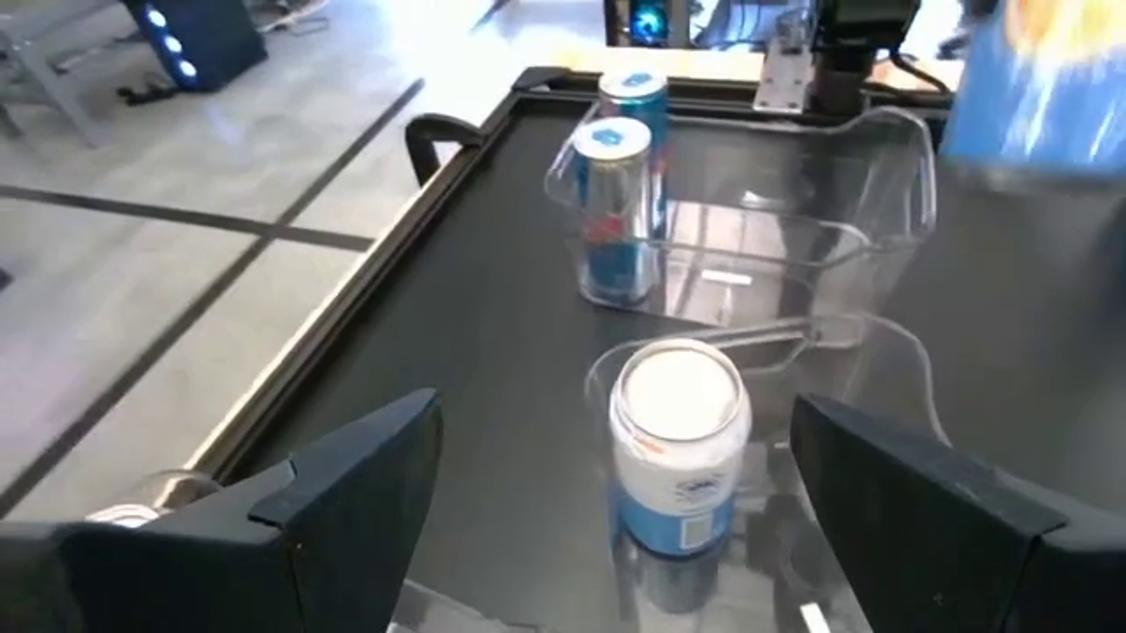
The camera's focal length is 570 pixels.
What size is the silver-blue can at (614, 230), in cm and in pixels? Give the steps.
Actual span ≈ 14.4 cm
Edge pixels: (610, 118), (617, 304)
Apparent span = sqrt((617 - 610)^2 + (304 - 118)^2) = 186 px
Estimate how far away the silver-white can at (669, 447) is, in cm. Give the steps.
Actual span ≈ 5.8 cm
Edge pixels: (614, 447), (745, 447)
Apparent span = 745 - 614 = 131 px
Distance = focal length * actual span / apparent span = 570 * 5.8 / 131 = 25.2 cm
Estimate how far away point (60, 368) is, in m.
1.703
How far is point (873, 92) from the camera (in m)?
0.615
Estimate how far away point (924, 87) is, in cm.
62.0
